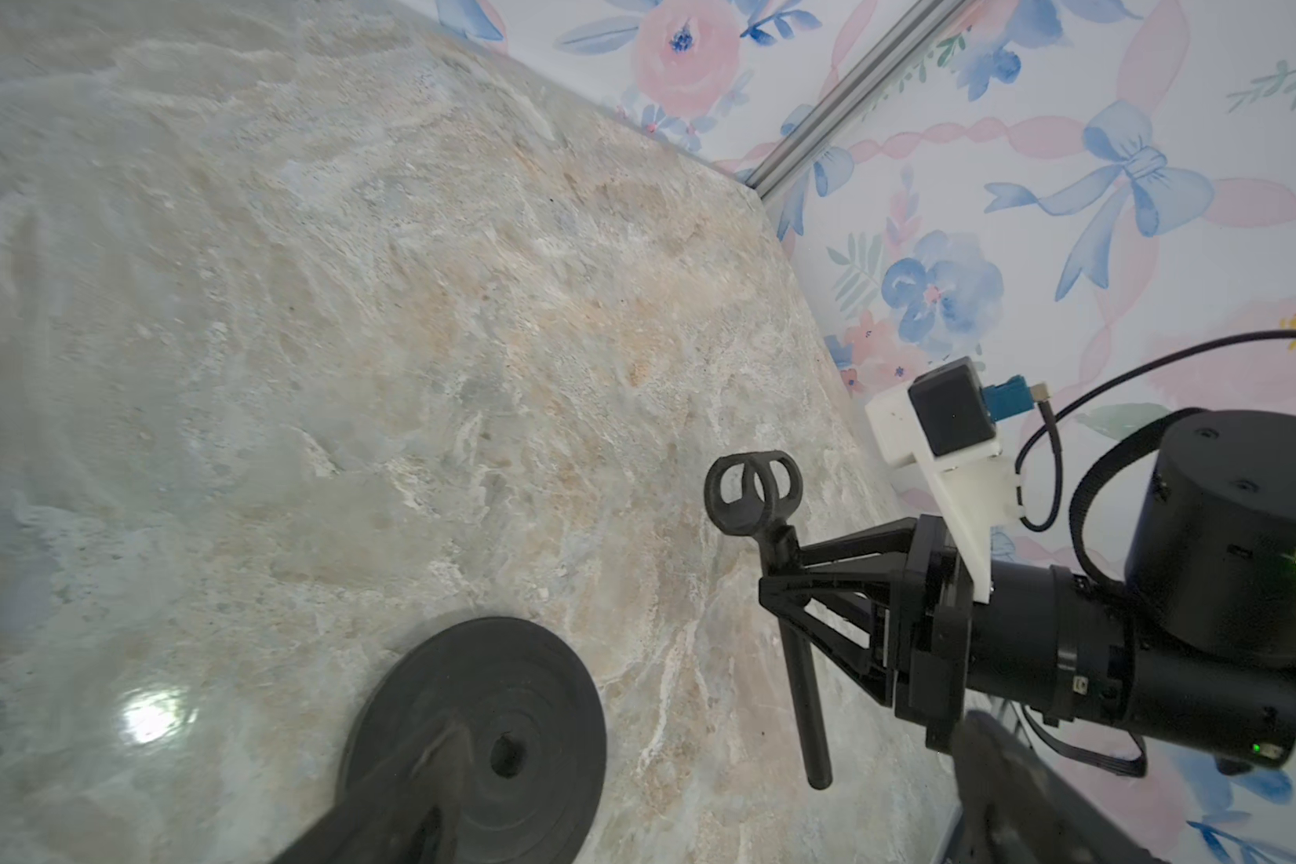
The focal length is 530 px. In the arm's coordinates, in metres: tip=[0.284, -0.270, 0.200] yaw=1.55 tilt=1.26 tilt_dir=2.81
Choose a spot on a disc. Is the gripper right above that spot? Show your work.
Disc: pixel (493, 670)
Spot straight below the gripper: (385, 808)
Offset right in the image ≈ 0.022 m
Offset up in the image ≈ 0.047 m
Image right, in the arm's axes = (cos(yaw), sin(yaw)) = (cos(1.55), sin(1.55)) = (0.021, 1.000)
Image up, in the arm's axes = (-sin(yaw), cos(yaw)) = (-1.000, 0.021)
Move = offset right * image right + offset up * image up = 0.022 * (0.021, 1.000) + 0.047 * (-1.000, 0.021) = (-0.047, 0.023) m
New position = tip + move = (0.284, -0.270) + (-0.047, 0.023) = (0.237, -0.247) m
Distance to move = sqrt((-0.047)^2 + 0.023^2) = 0.052 m
Lined up (within 0.02 m)? 0.052 >= 0.02, so no
